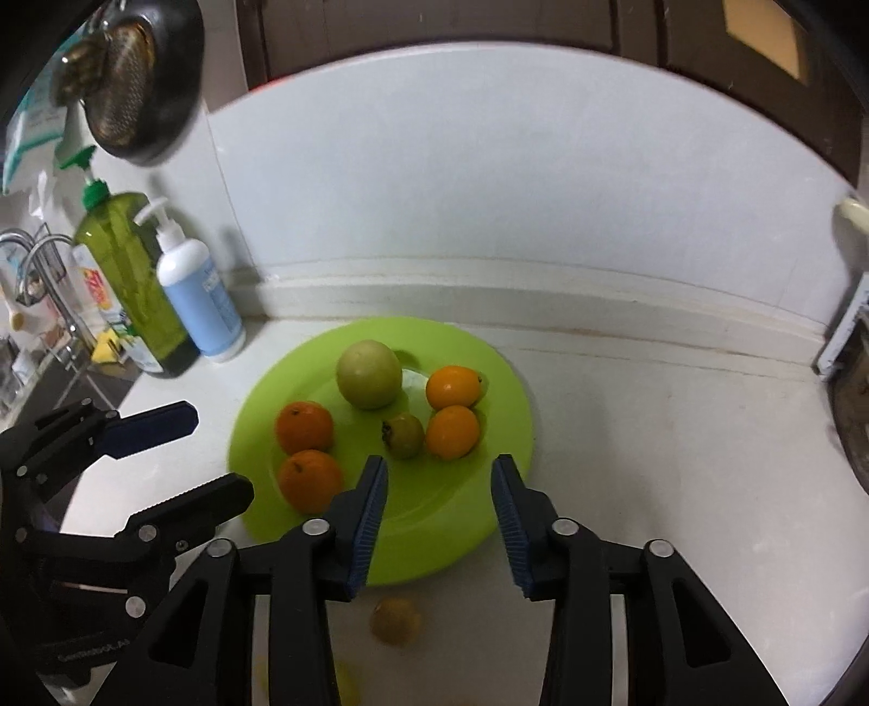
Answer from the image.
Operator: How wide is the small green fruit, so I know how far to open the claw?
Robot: 2.7 centimeters
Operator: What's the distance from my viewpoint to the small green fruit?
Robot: Estimated at 20.6 centimeters.
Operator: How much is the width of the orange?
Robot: About 3.5 centimeters.
